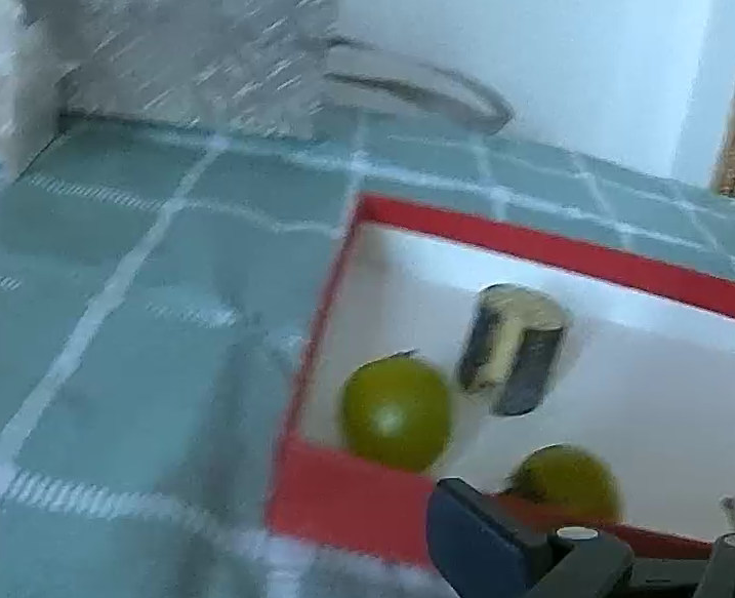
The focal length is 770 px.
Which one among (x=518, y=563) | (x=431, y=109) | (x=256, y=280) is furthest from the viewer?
(x=431, y=109)

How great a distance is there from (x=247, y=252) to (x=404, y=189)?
144 mm

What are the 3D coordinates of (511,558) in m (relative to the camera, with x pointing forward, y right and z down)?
(0.108, 0.022, 0.038)

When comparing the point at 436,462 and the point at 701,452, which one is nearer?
the point at 436,462

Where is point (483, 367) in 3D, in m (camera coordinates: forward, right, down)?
(0.273, 0.042, 0.024)

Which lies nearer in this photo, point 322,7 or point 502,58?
point 322,7

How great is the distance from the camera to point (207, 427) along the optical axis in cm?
23.6

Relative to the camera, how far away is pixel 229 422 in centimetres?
24.2

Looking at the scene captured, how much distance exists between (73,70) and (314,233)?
204mm

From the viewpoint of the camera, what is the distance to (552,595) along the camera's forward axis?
3.34 inches

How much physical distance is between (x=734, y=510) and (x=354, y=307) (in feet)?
0.57

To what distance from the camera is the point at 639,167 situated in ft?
2.73

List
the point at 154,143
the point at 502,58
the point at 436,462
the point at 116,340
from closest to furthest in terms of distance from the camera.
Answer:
the point at 436,462, the point at 116,340, the point at 154,143, the point at 502,58

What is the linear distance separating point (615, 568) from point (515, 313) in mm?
179

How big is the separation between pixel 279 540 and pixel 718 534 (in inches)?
6.09

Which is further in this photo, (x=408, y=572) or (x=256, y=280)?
(x=256, y=280)

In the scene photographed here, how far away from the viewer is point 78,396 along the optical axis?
236 millimetres

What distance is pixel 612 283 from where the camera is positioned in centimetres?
36.0

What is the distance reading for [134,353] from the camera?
0.26 meters

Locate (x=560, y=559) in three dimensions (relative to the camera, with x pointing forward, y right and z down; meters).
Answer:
(0.103, 0.029, 0.036)

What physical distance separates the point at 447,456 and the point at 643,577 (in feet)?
0.51

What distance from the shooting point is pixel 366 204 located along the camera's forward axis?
355 mm

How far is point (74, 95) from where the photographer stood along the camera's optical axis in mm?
452
